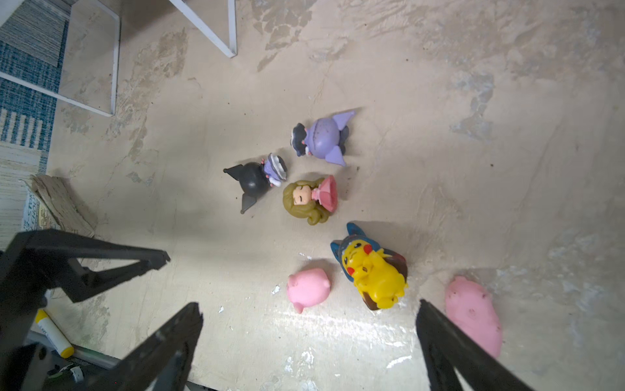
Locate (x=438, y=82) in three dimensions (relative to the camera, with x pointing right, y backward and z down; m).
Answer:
(0.121, -0.205, -0.096)

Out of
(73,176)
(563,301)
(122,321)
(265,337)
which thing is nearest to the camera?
(563,301)

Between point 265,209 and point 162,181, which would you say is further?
point 162,181

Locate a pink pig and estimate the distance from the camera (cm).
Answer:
(308, 287), 20.2 cm

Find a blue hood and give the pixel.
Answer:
[337,250]

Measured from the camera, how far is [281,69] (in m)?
0.28

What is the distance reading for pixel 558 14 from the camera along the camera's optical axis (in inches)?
7.01

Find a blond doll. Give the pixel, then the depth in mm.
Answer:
(309, 199), 206 mm

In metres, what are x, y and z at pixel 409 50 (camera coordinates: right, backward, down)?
(0.099, -0.219, -0.133)

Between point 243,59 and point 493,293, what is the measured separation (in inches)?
14.30

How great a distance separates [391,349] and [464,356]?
152 millimetres

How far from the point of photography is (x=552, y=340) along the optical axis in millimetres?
156

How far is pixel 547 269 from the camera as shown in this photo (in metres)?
0.16

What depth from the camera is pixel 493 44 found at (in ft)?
0.63

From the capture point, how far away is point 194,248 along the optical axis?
0.29 meters

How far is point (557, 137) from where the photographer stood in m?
0.17

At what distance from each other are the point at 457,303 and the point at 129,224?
1.444ft

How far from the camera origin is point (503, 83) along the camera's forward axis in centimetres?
18.6

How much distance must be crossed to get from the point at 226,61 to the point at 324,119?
20.1cm
